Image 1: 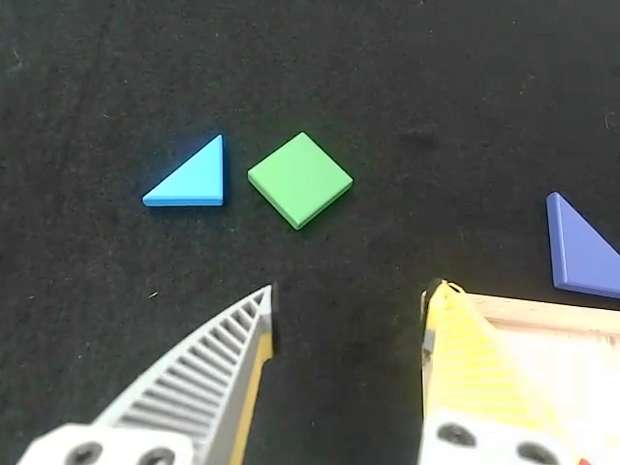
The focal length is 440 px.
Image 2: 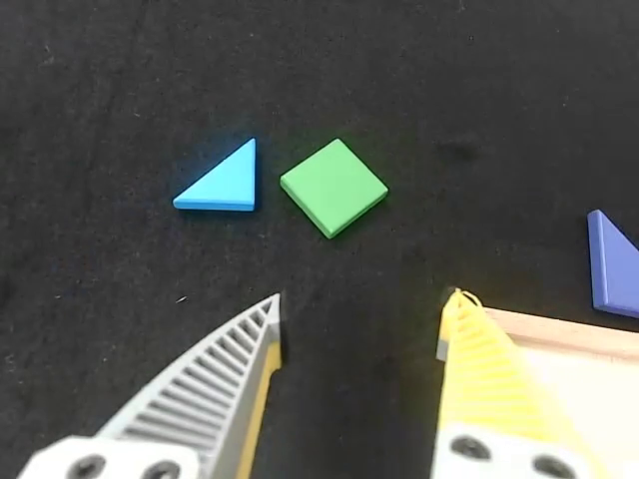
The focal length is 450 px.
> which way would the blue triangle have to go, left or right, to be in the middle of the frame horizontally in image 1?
right
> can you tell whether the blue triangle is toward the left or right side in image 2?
right
